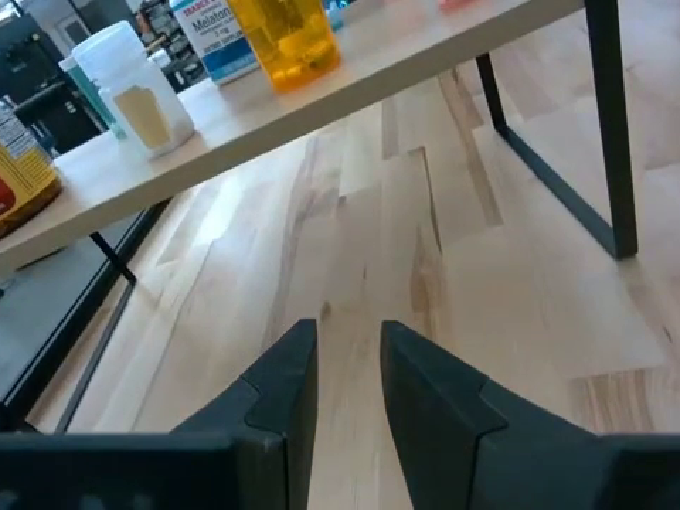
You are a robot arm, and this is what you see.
Q: How much distance lies between the surface at column 509, row 165 and the surface at column 143, row 182, point to point? Report lengths in mm. A rough figure will do.
A: Straight line: 307 millimeters.
Q: Now find how far the surface at column 642, row 279 is from the surface at column 417, row 264. Report lengths in mm. A rough figure will do.
A: The distance is about 145 millimeters.
Q: Now find how far the surface at column 225, row 53 is from the surface at column 70, row 335. Report lengths in mm. A rough figure will do.
A: Approximately 373 millimeters.
Q: Quick one: the surface at column 70, row 335 or the surface at column 417, row 264, which is farther out from the camera?
A: Farther: the surface at column 70, row 335
Q: From where this photo was taken, how far away is the surface at column 642, row 279? Report lengths in mm. A rough figure will do.
A: It's about 265 millimeters away.
Q: Give me the depth of the surface at column 244, row 40. Report lengths in mm. A rough figure will do.
A: Around 314 millimeters.
